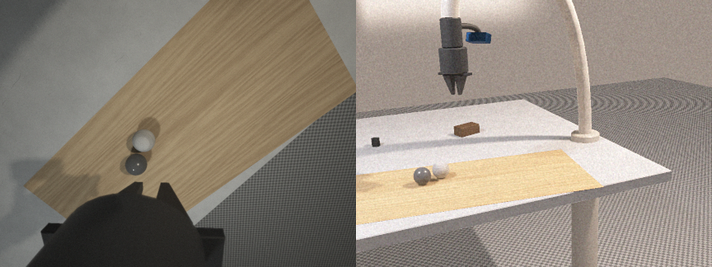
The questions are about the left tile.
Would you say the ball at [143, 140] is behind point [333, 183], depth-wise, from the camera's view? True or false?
False
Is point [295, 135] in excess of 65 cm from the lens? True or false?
False
